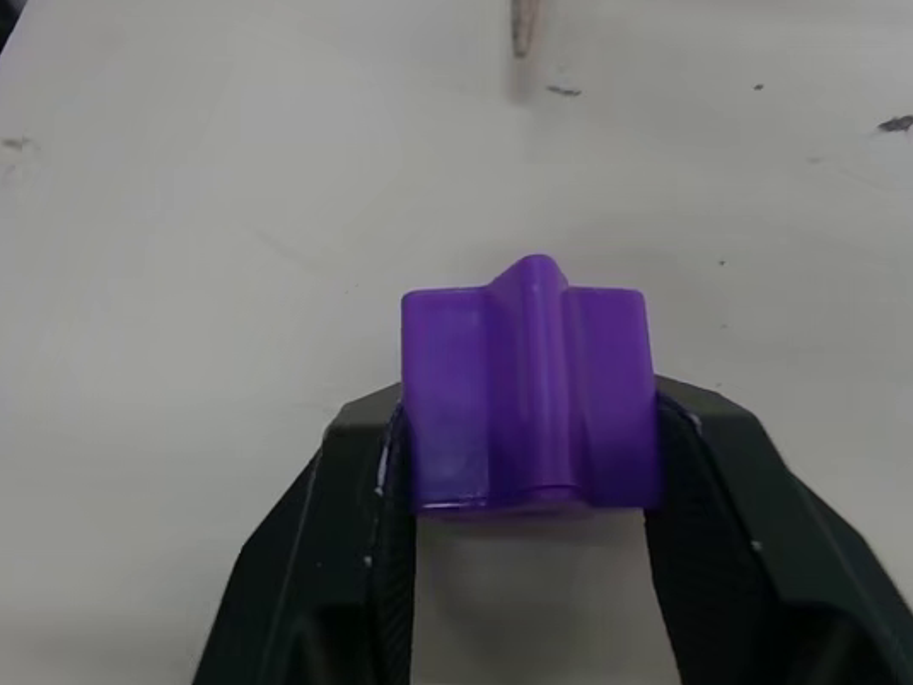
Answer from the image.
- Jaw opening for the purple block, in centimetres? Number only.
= 3.1
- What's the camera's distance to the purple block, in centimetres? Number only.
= 7.5
